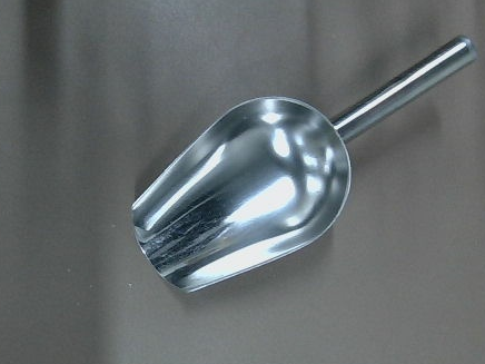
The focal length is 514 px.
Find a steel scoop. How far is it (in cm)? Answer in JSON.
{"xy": [247, 191], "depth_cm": 33.4}
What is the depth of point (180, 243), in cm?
34.4
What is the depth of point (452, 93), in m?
0.360
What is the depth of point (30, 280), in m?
0.357
